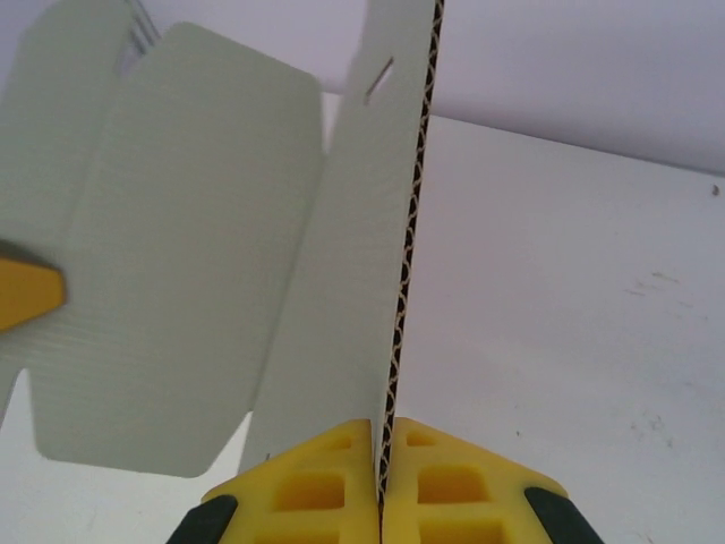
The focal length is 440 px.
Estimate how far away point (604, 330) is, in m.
0.372
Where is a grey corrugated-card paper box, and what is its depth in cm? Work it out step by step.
Position in the image: (232, 257)
Endpoints: (216, 454), (221, 38)
Size in pixels = sqrt((221 - 216)^2 + (454 - 38)^2) = 416 px
Actual size ≈ 19.5 cm
Distance = focal length * actual size / size in pixels = 440 * 19.5 / 416 = 20.6 cm
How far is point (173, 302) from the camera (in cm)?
20.2
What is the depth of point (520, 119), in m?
0.518
